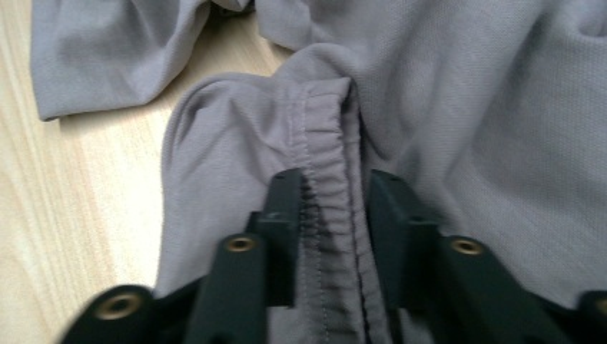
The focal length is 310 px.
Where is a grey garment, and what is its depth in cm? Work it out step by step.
Location: (112, 46)
Edge pixels: (30, 60), (186, 60)
Span in pixels = 186 - 30 = 156 px
Real span ≈ 6.5 cm
Distance from the camera = focal length * real span / span in pixels = 310 * 6.5 / 156 = 12.9 cm
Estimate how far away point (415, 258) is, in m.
0.07
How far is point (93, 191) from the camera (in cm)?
12.6
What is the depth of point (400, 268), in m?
0.07
